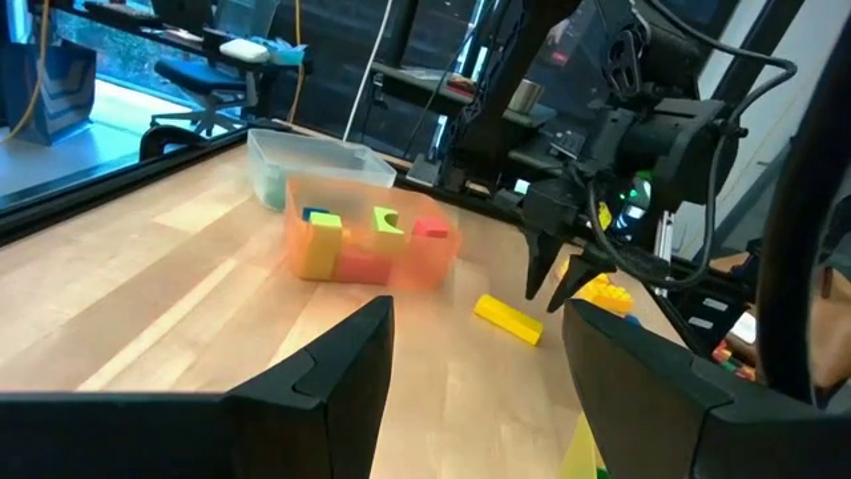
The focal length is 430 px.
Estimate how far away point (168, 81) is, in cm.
325.5
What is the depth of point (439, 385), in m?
0.364
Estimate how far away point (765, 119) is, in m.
2.838
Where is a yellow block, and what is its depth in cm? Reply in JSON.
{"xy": [524, 326], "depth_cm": 46.0}
